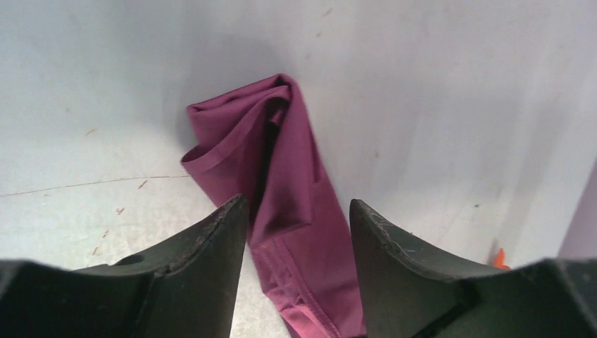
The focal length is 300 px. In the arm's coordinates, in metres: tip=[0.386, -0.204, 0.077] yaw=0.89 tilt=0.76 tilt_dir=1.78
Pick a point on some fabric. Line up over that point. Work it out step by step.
Fabric: at (253, 158)
Spot straight below the gripper: (269, 186)
Error right in the picture ≈ -0.007 m
Error up in the picture ≈ 0.017 m
Picture right, in the arm's axes = (cos(yaw), sin(yaw)) = (cos(0.89), sin(0.89)) = (0.629, 0.777)
Picture up, in the arm's axes = (-sin(yaw), cos(yaw)) = (-0.777, 0.629)
Move = error right × picture right + error up × picture up = -0.007 × (0.629, 0.777) + 0.017 × (-0.777, 0.629) = (-0.018, 0.005) m
Target = tip + move = (0.386, -0.204) + (-0.018, 0.005) = (0.368, -0.199) m
Length of the move = √((-0.018)² + 0.005²) = 0.019 m
Lined up already (within 0.02 m)? 0.019 < 0.02, so yes
